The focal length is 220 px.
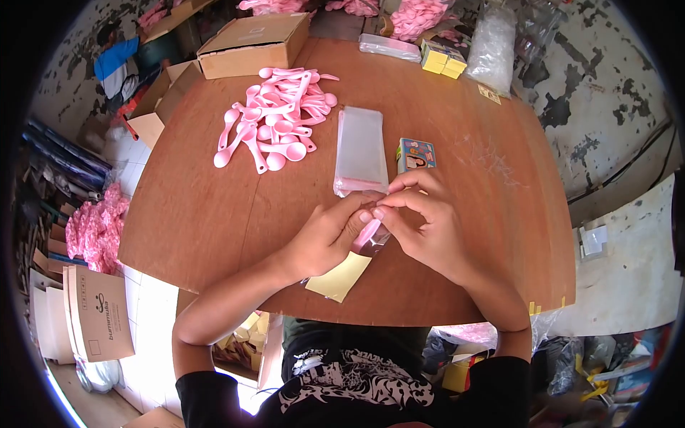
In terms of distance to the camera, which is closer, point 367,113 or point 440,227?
point 440,227

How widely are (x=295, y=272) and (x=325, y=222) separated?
6.9 cm

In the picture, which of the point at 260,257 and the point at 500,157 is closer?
the point at 260,257

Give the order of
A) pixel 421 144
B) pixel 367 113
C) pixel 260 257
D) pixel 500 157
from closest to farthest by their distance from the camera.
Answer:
pixel 260 257 < pixel 421 144 < pixel 367 113 < pixel 500 157

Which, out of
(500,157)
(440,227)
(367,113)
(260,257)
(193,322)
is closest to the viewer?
(440,227)

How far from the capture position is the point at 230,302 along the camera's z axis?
239mm

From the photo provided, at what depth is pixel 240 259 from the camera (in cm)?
32.2

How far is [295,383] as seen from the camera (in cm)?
32.9

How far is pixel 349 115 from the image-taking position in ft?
1.315

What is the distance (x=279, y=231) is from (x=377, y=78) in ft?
1.516

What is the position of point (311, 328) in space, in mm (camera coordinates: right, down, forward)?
(-77, 273, 477)

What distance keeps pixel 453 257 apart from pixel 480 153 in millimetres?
365

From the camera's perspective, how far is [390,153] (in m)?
0.408

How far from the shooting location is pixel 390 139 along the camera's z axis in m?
0.424

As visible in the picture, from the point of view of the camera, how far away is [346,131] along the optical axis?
390mm

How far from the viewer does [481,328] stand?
1.598ft

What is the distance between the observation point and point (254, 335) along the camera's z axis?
0.804 m

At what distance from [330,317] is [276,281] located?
111 mm

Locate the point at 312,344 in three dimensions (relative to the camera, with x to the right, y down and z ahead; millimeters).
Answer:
(-70, 293, 436)

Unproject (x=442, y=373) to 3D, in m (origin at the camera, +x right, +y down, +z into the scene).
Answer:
(0.605, 0.979, 0.995)

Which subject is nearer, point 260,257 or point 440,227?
point 440,227

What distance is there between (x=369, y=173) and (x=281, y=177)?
0.150 meters

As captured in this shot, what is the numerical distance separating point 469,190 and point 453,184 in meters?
0.041
